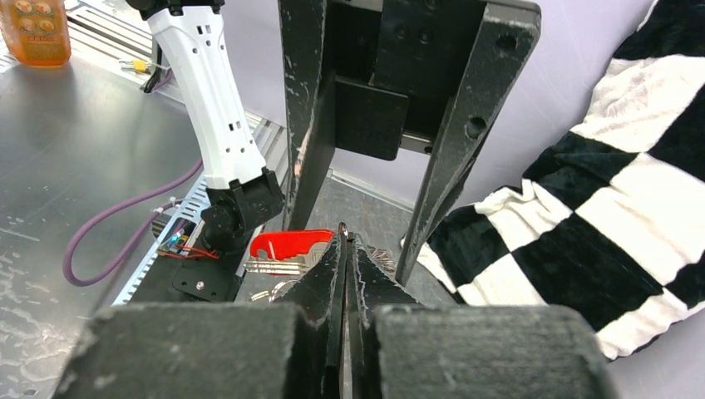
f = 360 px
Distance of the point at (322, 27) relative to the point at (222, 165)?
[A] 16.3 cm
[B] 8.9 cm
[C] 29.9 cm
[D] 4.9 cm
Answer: C
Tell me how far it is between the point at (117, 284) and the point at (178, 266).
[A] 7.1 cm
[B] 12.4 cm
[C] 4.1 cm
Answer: A
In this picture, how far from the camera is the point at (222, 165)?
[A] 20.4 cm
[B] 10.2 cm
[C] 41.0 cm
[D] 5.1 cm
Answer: C
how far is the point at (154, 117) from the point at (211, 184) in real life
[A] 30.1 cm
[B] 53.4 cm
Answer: A
